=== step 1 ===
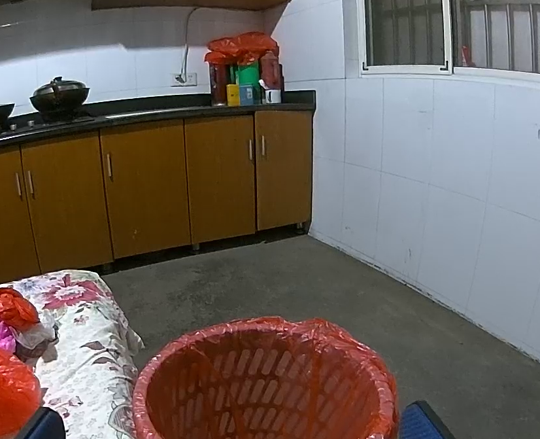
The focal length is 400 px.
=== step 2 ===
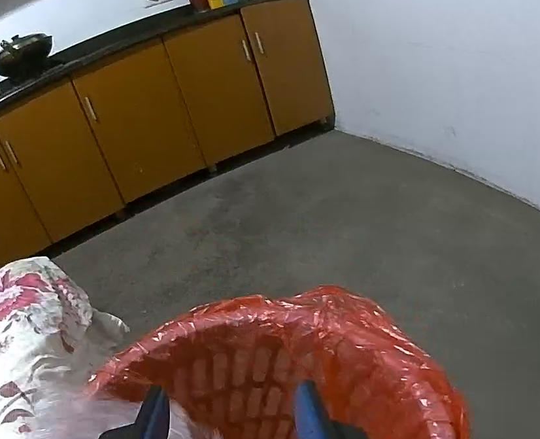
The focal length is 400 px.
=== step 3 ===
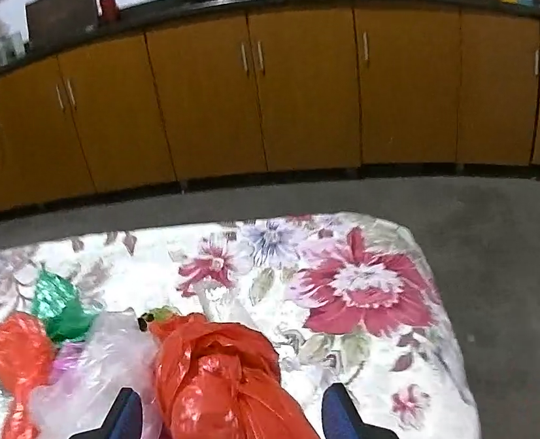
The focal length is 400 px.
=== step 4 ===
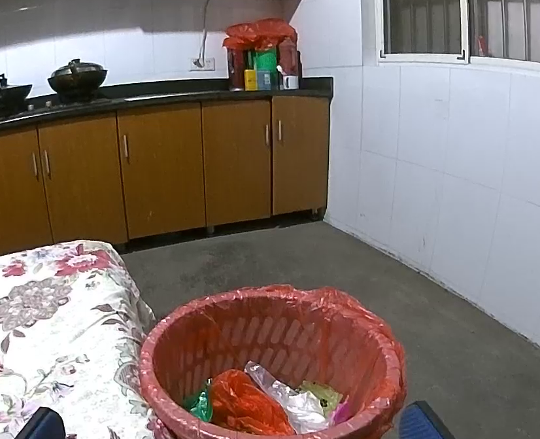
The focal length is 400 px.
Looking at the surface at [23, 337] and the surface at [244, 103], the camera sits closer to the surface at [23, 337].
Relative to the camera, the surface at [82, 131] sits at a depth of 169 cm.
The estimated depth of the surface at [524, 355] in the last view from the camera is 116 cm.
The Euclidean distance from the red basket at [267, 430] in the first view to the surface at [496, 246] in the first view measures 121 cm.
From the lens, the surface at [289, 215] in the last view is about 244 cm away.
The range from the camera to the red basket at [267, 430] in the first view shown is 53 cm.
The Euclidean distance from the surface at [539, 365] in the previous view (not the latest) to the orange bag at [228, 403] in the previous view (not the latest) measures 95 cm.
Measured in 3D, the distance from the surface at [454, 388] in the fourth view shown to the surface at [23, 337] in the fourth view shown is 111 cm.
